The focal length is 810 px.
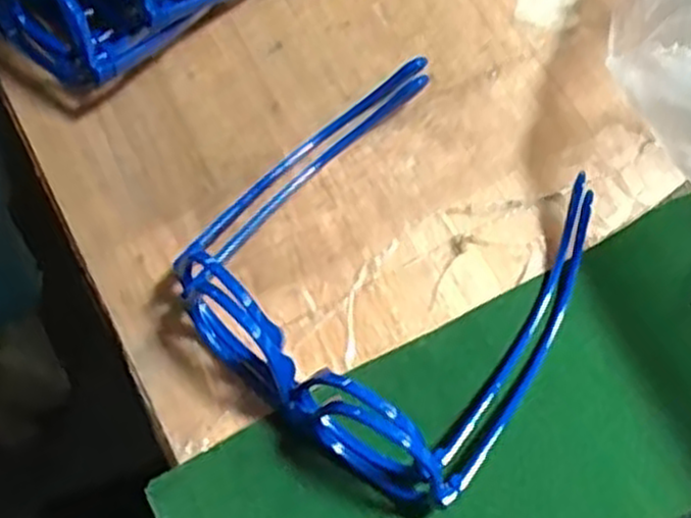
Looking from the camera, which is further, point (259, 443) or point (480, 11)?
point (480, 11)

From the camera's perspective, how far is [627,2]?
1.006 ft

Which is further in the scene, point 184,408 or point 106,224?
point 106,224

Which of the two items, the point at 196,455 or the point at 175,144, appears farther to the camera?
the point at 175,144

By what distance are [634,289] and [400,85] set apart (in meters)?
0.126

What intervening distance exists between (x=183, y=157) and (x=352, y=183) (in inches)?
2.86

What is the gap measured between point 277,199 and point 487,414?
0.399ft

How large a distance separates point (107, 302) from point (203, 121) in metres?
0.085

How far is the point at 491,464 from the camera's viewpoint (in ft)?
1.000

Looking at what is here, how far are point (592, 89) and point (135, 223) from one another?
0.664 feet

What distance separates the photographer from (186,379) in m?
0.319

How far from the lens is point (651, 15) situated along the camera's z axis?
289 millimetres

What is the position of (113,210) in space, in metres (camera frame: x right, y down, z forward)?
(-0.096, -0.020, 0.346)

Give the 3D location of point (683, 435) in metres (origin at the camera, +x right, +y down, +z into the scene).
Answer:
(0.127, 0.067, 0.300)

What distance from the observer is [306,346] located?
1.050 feet

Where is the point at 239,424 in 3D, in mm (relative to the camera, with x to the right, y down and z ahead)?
(-40, 63, 313)

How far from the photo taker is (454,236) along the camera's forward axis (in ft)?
1.084

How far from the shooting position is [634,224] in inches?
12.81

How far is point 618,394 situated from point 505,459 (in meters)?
0.050

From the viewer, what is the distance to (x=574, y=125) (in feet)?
1.122

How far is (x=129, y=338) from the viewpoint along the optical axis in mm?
329
